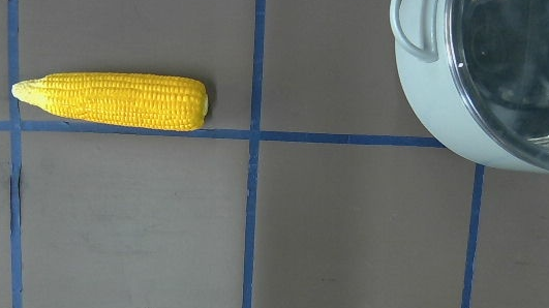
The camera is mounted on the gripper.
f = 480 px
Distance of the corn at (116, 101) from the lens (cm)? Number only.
43.8

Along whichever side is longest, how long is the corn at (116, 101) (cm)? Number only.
18.7

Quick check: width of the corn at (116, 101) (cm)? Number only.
4.8

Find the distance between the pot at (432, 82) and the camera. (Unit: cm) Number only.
39.2

